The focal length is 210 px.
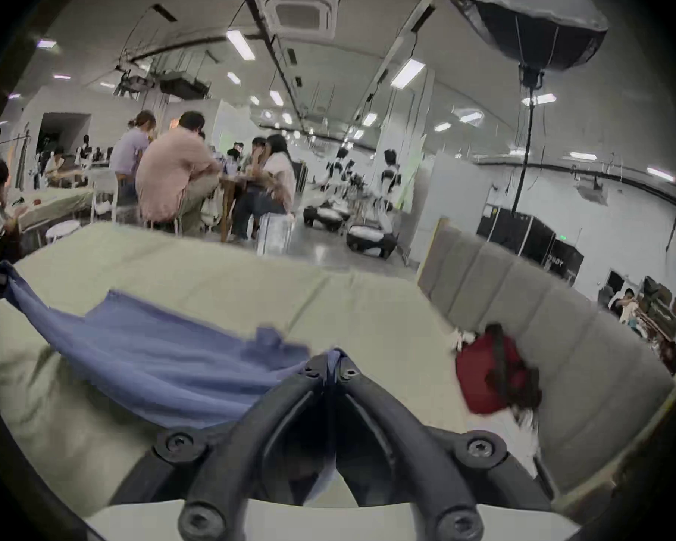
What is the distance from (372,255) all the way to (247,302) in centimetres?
252.0

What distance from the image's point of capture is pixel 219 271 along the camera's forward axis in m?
0.683

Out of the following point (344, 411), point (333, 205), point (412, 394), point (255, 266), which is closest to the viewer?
point (344, 411)

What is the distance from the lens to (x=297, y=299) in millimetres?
665

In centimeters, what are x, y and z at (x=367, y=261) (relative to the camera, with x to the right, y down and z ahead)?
(37.9, -12.0, 272.8)

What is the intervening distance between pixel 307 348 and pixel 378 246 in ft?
8.189

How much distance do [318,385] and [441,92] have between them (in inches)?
301.48

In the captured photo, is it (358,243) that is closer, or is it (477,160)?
(358,243)

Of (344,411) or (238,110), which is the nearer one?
(344,411)

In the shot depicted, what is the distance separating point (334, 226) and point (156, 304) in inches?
131.97

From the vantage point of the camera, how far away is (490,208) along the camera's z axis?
355.1cm

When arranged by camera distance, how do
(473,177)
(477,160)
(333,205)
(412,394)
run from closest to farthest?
(412,394), (473,177), (333,205), (477,160)

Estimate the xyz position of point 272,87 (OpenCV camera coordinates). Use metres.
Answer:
(-2.128, -5.955, 5.008)

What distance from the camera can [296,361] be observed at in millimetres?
422

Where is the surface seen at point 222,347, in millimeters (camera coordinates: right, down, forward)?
(-248, 166, 397)

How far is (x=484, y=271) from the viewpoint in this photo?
0.607 meters

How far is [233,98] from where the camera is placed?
535.2 centimetres

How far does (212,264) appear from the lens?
71.5 cm

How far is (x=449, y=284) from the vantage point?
0.784 m

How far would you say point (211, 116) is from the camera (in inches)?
178.25

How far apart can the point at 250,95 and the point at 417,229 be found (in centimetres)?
741.8

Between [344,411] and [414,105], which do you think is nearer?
[344,411]

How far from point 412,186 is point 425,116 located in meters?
3.201
